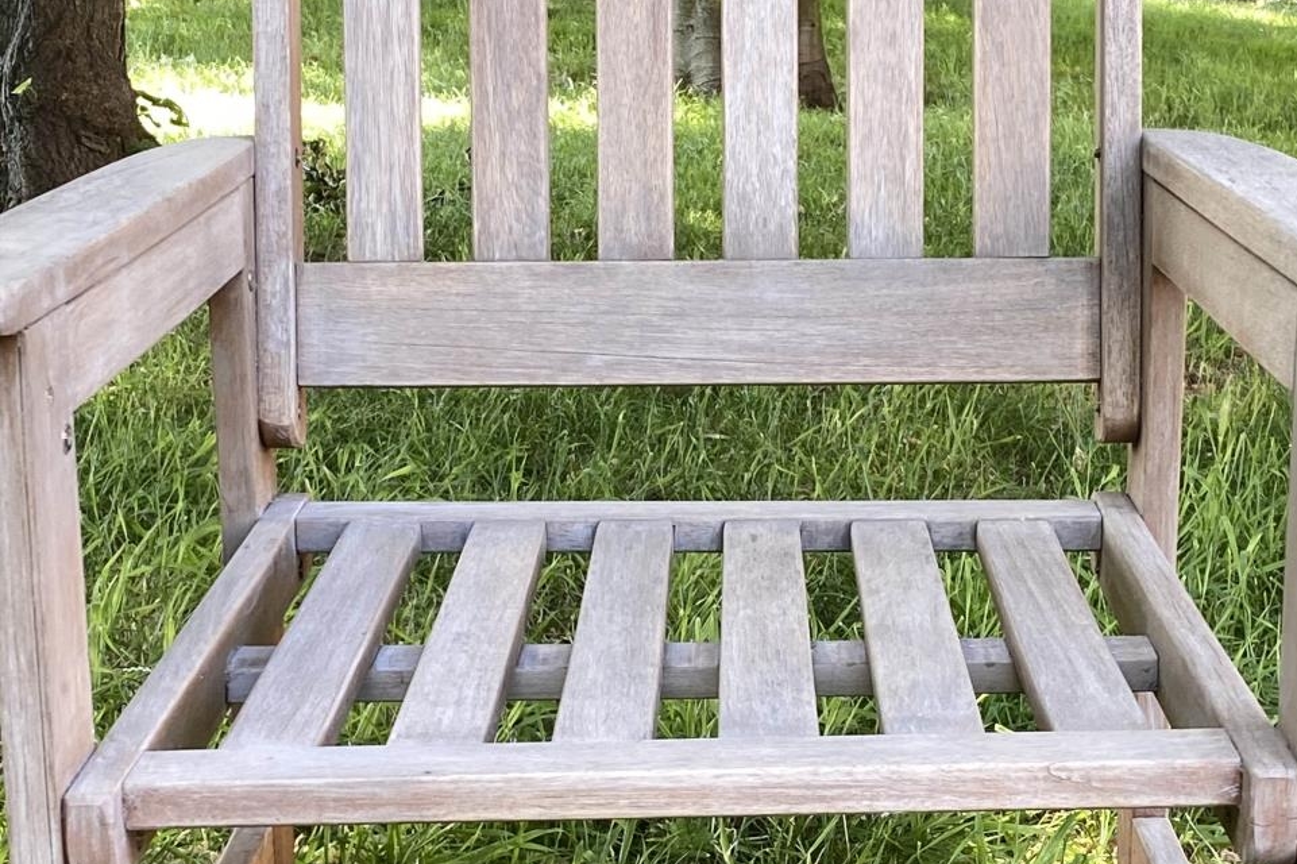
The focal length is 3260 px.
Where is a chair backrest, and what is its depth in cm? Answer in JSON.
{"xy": [632, 4], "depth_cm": 190.7}
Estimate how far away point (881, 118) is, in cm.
191.0
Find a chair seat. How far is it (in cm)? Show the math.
Pixel: (635, 678)
Endpoints: (128, 709), (1220, 658)
Apparent size = √((1220 − 128)² + (709 − 658)²) = 1093 px
Physical size ≈ 54.8 cm
Distance = focal length × physical size ÷ apparent size = 3260 × 54.8 ÷ 1093 = 163.4 cm
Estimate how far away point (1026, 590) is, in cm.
172.1
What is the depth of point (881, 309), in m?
1.901
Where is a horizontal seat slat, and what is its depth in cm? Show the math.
Pixel: (675, 779)
Endpoints: (124, 795), (1232, 763)
Apparent size = √((1232 − 124)² + (795 − 763)²) = 1108 px
Physical size ≈ 49.9 cm
Distance = focal length × physical size ÷ apparent size = 3260 × 49.9 ÷ 1108 = 146.8 cm
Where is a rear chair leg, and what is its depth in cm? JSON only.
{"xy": [242, 516], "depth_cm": 185.5}
